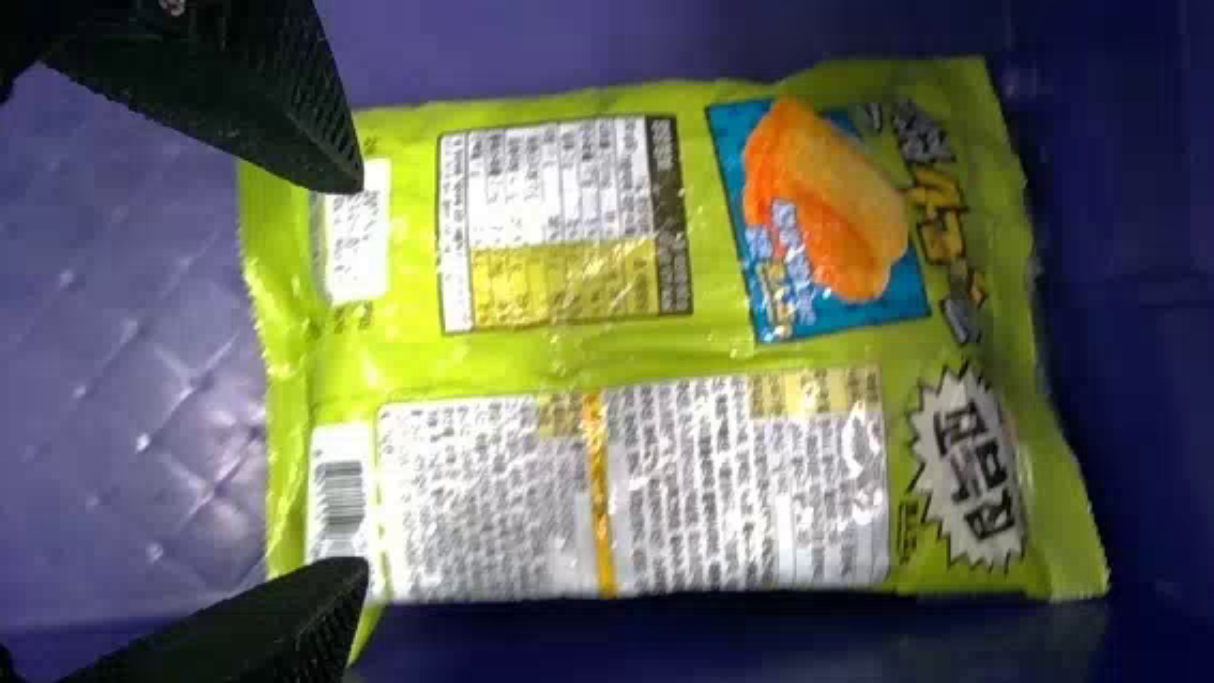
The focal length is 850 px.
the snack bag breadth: 14 centimetres.
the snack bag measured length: 22 centimetres.
